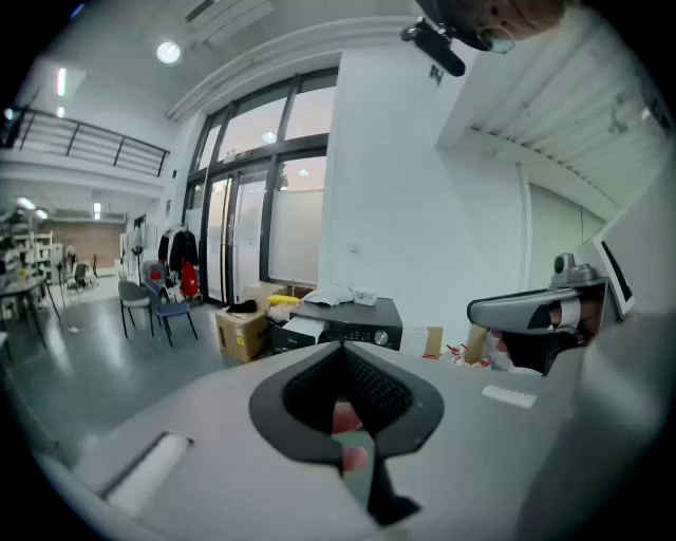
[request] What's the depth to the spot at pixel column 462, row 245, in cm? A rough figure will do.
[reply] 130
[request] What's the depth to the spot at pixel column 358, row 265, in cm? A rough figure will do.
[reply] 156
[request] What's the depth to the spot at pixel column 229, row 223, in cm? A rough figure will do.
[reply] 228
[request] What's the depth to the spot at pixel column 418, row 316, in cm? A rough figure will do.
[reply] 145
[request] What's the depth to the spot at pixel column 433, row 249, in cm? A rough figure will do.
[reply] 138
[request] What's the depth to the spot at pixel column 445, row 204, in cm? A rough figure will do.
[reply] 131
